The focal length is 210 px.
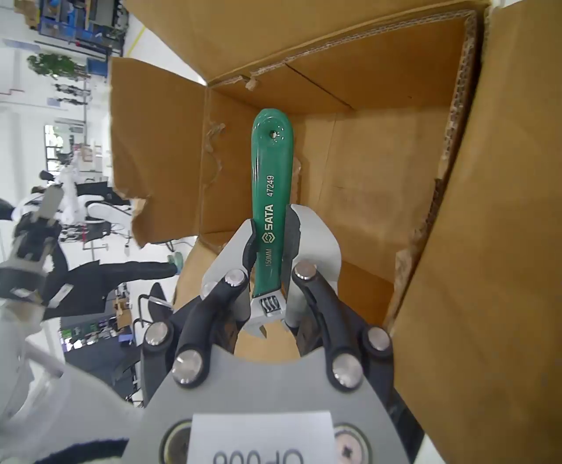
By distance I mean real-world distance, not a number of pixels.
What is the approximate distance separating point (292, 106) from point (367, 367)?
0.340 m

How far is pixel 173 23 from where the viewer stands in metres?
0.199

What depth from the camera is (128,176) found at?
10.10 inches

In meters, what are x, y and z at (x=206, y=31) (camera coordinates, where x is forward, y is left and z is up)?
(0.195, 0.064, 0.189)

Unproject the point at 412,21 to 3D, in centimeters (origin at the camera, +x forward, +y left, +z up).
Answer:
(11.5, -8.6, 12.5)

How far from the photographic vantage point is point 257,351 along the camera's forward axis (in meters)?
0.216

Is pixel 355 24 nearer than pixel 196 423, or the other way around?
pixel 196 423

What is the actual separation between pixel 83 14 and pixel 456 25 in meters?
6.208

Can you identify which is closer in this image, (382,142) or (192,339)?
(192,339)

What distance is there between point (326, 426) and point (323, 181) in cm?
32.0

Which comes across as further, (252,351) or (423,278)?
(252,351)

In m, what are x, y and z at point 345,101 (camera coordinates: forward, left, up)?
(0.260, -0.093, 0.156)

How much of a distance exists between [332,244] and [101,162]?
16.667 feet

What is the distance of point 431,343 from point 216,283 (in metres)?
0.127

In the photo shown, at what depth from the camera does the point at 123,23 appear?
337.5cm

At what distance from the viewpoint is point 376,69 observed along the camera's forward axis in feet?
0.578

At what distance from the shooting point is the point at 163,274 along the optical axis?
7.401ft

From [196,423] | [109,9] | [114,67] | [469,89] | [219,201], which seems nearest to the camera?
[196,423]

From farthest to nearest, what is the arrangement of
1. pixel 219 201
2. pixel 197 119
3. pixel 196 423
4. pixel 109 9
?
pixel 109 9
pixel 219 201
pixel 197 119
pixel 196 423

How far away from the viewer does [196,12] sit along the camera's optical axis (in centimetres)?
17.7

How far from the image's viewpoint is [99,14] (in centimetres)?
324.6

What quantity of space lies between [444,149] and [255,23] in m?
0.178

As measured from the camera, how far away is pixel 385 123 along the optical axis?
263 millimetres
